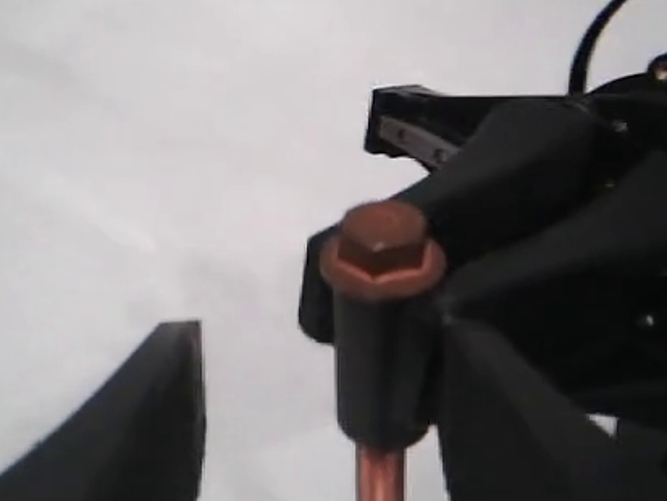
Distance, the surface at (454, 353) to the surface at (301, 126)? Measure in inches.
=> Straight line: 21.2 inches.
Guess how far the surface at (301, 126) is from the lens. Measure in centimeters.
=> 63.2 centimeters.
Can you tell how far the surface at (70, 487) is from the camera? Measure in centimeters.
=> 7.6 centimeters.
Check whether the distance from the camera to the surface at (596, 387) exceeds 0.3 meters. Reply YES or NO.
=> NO
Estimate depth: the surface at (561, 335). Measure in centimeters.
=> It's about 15.4 centimeters away.
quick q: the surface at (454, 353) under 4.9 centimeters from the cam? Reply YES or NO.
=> NO
